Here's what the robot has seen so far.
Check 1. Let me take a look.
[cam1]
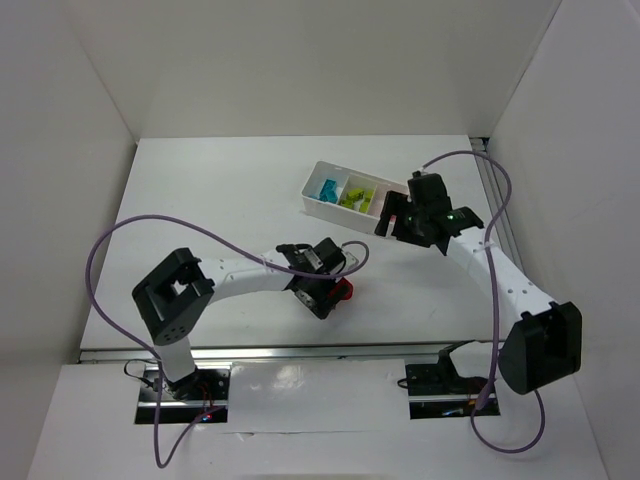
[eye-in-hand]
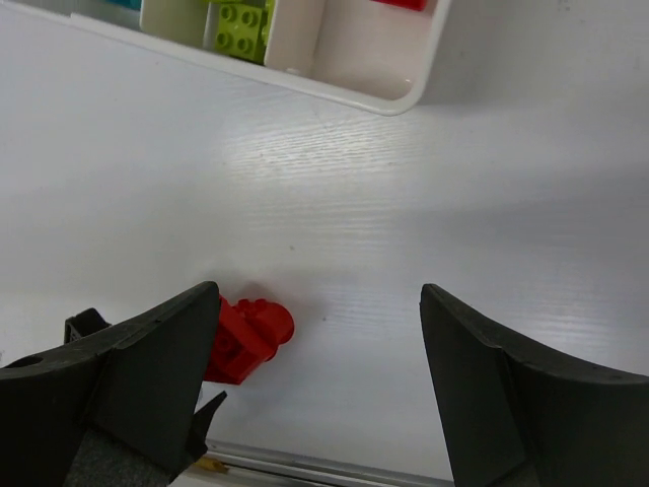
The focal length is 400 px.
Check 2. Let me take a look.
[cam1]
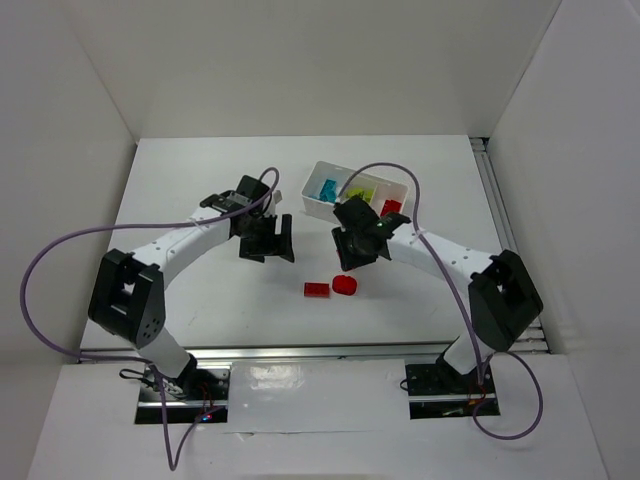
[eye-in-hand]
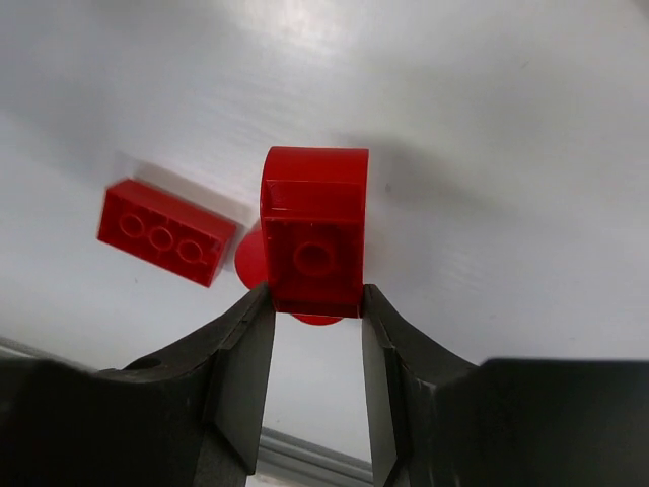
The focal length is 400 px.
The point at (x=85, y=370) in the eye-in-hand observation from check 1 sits 71 mm from the camera.
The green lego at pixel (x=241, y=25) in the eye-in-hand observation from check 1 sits 258 mm from the camera.
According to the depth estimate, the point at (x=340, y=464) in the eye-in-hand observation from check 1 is 349 mm from the camera.
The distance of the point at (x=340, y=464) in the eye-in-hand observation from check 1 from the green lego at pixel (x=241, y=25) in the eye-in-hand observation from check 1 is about 356 mm.
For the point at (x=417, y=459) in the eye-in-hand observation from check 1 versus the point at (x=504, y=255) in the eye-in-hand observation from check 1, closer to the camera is the point at (x=504, y=255) in the eye-in-hand observation from check 1.
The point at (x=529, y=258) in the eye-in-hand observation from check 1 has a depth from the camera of 258 mm.
